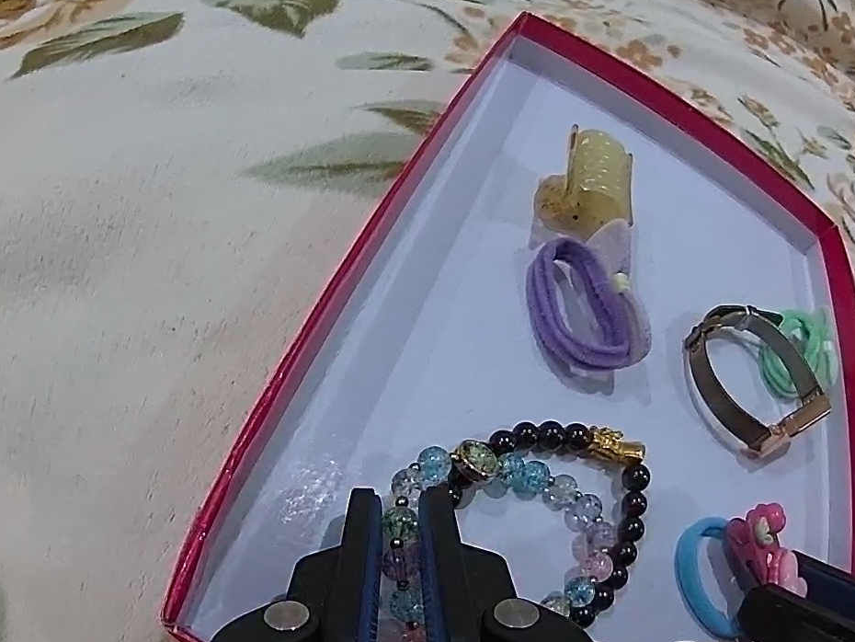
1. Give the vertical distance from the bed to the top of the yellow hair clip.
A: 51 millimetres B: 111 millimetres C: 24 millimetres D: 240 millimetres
C
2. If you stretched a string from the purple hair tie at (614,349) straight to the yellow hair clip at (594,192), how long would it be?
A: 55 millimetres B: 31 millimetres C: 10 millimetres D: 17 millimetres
A
